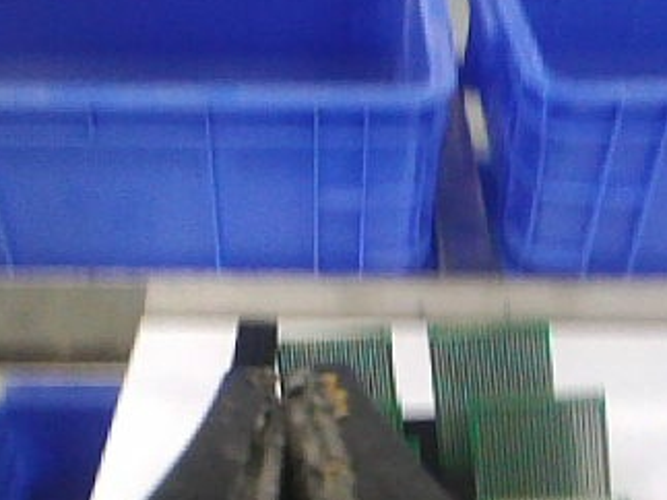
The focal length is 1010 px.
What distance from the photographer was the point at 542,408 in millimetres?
467

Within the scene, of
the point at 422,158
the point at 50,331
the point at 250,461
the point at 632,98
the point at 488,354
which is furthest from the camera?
the point at 50,331

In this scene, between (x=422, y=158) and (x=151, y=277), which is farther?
(x=151, y=277)

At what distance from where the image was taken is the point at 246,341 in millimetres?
507

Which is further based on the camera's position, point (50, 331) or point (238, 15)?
point (238, 15)

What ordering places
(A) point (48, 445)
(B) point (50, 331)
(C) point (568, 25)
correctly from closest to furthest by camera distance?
(B) point (50, 331) < (C) point (568, 25) < (A) point (48, 445)

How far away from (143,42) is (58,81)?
0.271 feet

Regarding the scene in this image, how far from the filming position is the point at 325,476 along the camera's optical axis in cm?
10.0

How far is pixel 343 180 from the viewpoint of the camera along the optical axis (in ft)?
2.014

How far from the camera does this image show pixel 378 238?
0.647 meters

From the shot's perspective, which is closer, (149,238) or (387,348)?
(387,348)

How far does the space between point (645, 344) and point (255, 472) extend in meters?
0.598

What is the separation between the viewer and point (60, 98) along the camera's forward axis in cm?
56.9

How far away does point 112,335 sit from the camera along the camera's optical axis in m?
0.692

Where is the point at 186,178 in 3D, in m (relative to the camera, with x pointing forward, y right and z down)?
(0.613, -0.090, -0.044)

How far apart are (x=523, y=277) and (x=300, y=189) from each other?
0.160 m

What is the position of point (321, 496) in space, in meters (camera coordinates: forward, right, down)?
(0.098, -0.001, 0.024)

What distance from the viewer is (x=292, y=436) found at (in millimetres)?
114

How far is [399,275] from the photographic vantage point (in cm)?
66.6

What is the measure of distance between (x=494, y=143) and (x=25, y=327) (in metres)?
0.356

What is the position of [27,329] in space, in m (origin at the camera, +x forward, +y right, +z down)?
(0.688, -0.209, 0.054)

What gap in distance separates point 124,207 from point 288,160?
0.363ft

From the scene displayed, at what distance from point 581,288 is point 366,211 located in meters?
0.148
